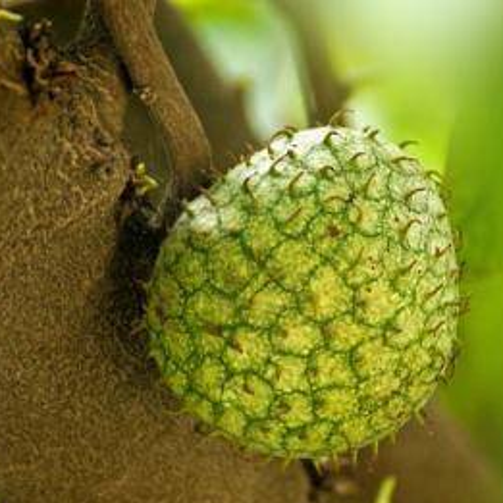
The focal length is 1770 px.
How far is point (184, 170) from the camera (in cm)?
60.2
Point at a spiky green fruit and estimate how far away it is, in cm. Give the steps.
Location: (309, 297)
Edges: (228, 436), (397, 147)
Size in pixels = √((397 − 228)² + (436 − 147)²) = 335 px
Actual size ≈ 11.0 cm
Distance = focal length × actual size / size in pixels = 1770 × 11.0 / 335 = 58.1 cm
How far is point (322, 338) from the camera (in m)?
0.57
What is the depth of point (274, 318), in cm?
57.2
